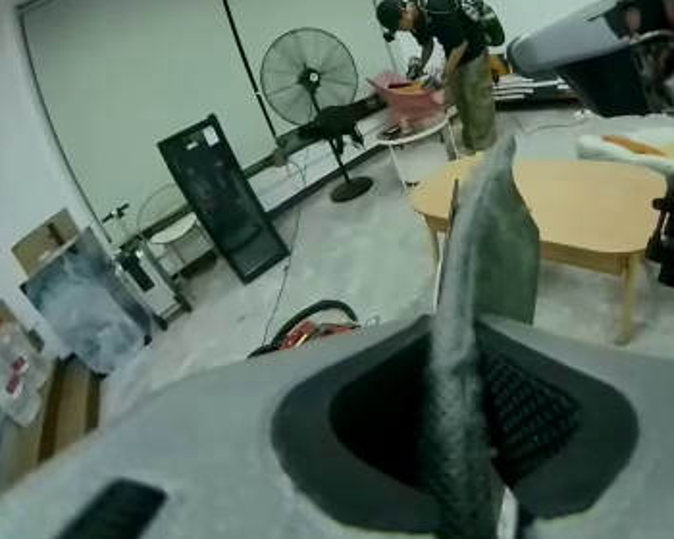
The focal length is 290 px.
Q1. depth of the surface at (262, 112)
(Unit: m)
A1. about 2.76 m

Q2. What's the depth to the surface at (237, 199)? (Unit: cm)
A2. about 199 cm

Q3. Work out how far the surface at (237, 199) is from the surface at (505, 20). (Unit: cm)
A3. about 360 cm

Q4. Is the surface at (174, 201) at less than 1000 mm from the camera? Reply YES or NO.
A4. NO

